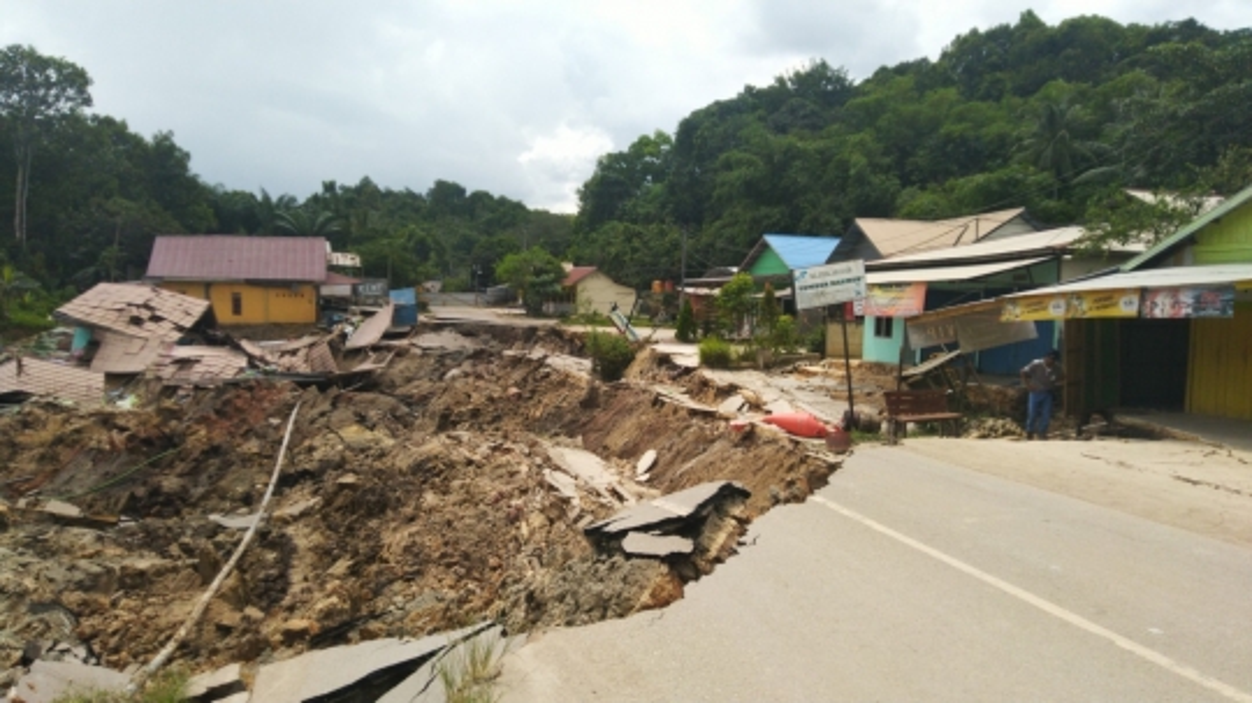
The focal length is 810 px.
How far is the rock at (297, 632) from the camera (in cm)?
752.0
